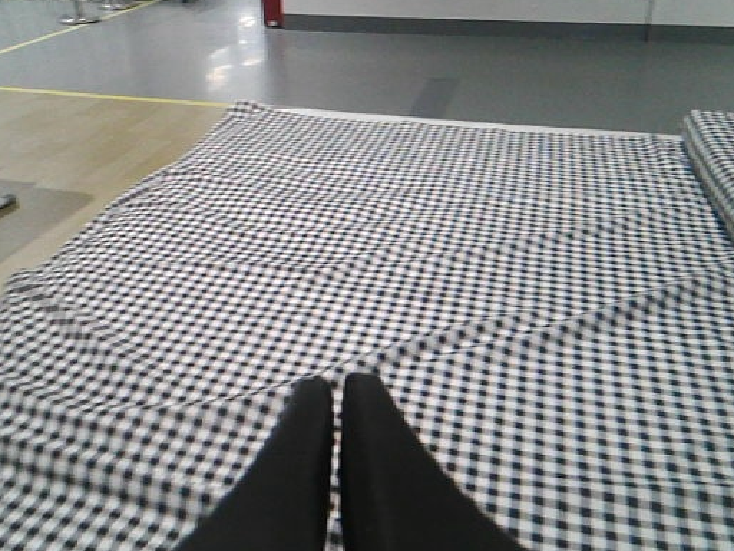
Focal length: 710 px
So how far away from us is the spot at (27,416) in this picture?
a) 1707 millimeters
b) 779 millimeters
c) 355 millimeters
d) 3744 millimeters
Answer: b
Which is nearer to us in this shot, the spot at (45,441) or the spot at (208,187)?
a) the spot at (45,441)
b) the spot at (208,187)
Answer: a
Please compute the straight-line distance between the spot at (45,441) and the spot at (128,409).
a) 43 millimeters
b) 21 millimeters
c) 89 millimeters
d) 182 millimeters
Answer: c
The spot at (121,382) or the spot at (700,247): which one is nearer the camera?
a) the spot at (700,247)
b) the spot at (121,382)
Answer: b
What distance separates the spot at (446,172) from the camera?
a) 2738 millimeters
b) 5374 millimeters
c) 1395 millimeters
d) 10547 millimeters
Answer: c
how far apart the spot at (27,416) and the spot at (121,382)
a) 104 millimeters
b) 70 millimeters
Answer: a
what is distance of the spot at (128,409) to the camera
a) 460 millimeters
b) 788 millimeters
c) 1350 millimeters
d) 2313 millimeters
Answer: b
